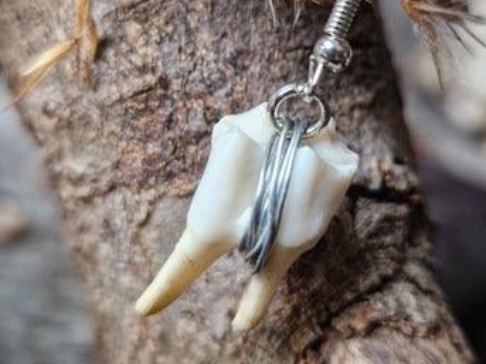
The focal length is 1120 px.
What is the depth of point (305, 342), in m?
0.093
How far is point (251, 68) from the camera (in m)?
0.095
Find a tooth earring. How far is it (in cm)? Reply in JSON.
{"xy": [272, 174], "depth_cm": 8.5}
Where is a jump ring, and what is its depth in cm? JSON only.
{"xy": [308, 99], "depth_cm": 9.2}
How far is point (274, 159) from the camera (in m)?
0.085
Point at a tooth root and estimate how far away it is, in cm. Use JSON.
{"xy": [179, 271], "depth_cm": 8.7}
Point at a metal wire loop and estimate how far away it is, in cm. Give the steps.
Pixel: (271, 191)
Edge pixels: (251, 271), (291, 119)
Span in the image = √((291 - 251)² + (271 - 119)²) = 157 px
Actual span ≈ 1.2 cm
Distance = focal length · actual span / span in the image = 1120 · 1.2 / 157 = 8.6 cm
